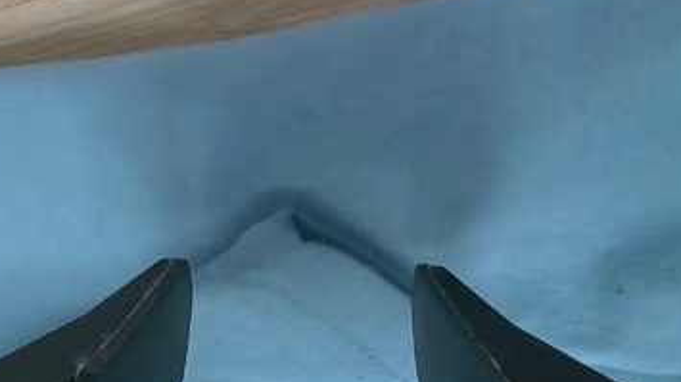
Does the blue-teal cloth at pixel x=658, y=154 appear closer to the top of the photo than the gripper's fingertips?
yes
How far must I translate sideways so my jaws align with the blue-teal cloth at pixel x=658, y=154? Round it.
7 centimetres right
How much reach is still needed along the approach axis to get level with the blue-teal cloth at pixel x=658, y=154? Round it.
1 centimetre
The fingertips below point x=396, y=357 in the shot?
no
